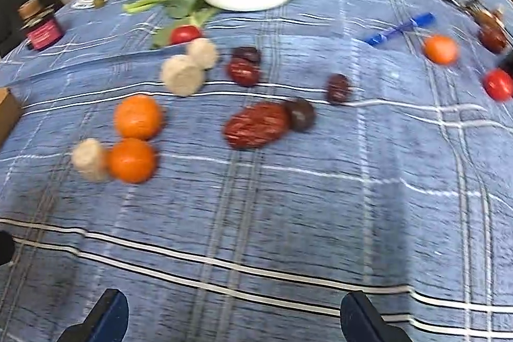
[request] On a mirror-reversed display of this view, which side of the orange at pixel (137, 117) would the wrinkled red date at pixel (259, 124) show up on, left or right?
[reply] left
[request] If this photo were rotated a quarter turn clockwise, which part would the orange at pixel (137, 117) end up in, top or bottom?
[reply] top
